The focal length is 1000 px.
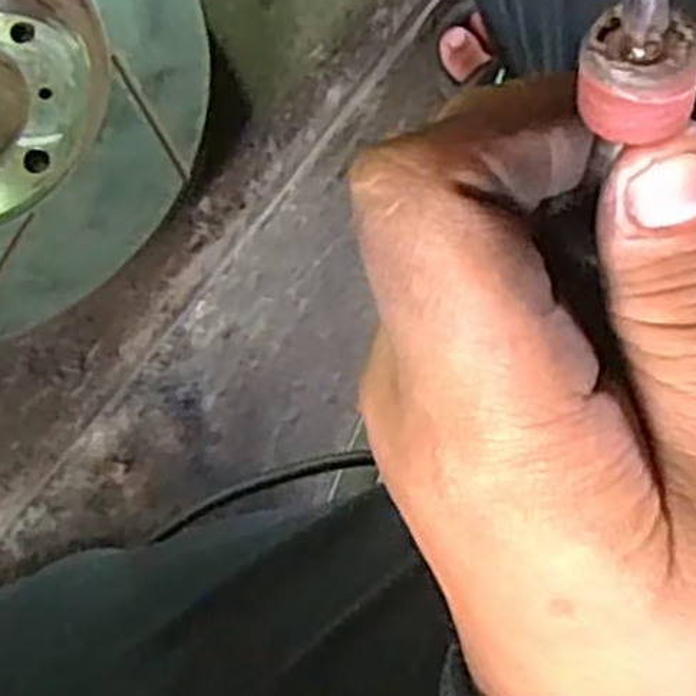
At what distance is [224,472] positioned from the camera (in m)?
0.700

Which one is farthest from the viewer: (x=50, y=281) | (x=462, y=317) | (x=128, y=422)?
(x=128, y=422)

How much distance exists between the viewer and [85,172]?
0.442 meters

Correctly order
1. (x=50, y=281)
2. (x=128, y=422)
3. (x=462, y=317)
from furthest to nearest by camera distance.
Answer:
(x=128, y=422), (x=50, y=281), (x=462, y=317)

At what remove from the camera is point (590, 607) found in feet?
0.470

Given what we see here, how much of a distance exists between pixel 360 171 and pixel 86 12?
383mm

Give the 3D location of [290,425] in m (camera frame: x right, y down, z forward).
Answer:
(-0.041, 0.054, 0.715)

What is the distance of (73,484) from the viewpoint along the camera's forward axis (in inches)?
27.08

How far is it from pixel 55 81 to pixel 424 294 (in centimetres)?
41.0

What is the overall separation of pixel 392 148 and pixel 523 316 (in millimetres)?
28

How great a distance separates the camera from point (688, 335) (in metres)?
0.140

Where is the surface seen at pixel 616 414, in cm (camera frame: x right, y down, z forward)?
(3.6, 0.9, 14.0)

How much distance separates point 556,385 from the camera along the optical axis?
136 millimetres

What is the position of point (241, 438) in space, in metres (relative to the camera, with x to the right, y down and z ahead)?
(-0.075, 0.063, 0.706)

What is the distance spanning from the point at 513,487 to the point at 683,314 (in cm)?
3.3

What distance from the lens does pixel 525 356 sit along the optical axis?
0.133m

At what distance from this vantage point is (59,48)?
0.485 meters

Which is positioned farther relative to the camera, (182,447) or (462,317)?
(182,447)

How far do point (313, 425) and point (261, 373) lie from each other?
5.1 cm

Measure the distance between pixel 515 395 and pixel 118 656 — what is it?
159 mm

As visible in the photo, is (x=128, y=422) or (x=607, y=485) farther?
(x=128, y=422)

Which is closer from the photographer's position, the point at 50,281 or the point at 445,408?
the point at 445,408

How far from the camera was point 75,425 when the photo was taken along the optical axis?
0.505 metres
